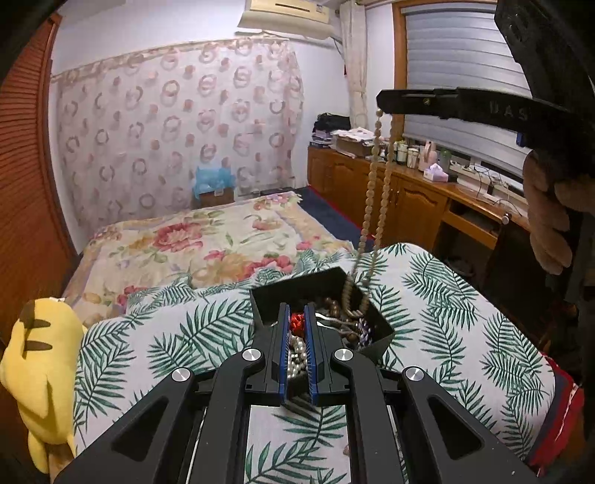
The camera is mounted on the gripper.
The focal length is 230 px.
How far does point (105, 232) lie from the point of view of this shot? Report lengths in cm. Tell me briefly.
Maybe 95.7 cm.

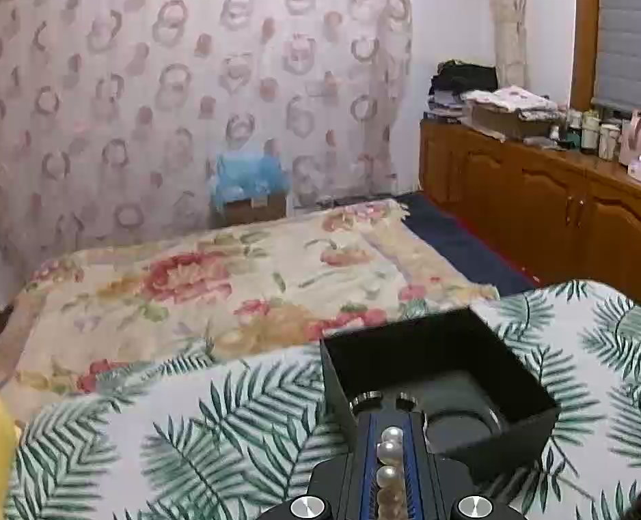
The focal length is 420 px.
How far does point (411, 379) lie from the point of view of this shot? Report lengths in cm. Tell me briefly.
Maybe 32.8 cm.

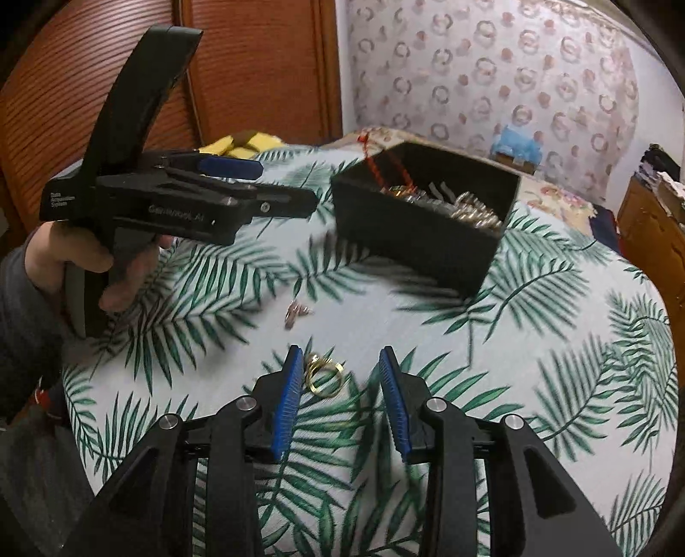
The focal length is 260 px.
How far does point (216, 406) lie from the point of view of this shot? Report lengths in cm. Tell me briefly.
Maybe 12.9 cm.

